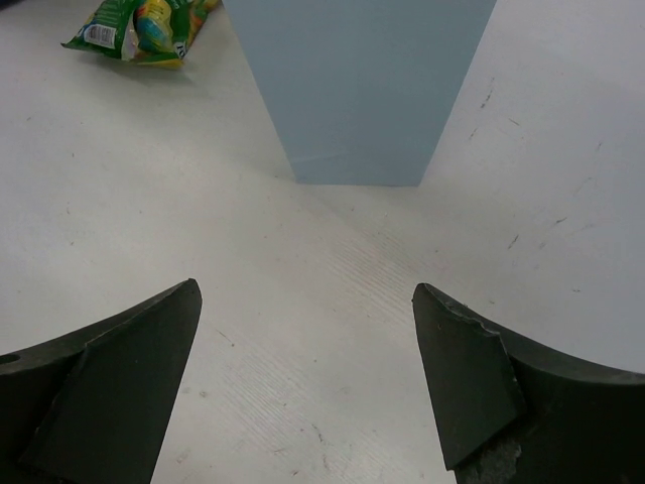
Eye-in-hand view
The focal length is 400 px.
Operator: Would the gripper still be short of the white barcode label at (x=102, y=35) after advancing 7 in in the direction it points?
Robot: yes
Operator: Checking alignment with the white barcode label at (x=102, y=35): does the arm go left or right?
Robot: left
